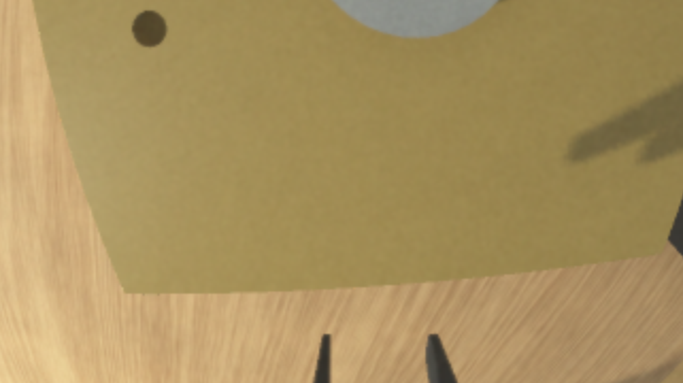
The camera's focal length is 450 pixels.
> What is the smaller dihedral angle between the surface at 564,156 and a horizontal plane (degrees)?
Roughly 0 deg.
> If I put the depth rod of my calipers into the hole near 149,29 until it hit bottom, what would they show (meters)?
Roughly 0.006 m.
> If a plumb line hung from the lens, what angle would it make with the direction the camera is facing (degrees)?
Roughly 30 deg.
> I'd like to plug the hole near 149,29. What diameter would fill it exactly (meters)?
Roughly 0.010 m.
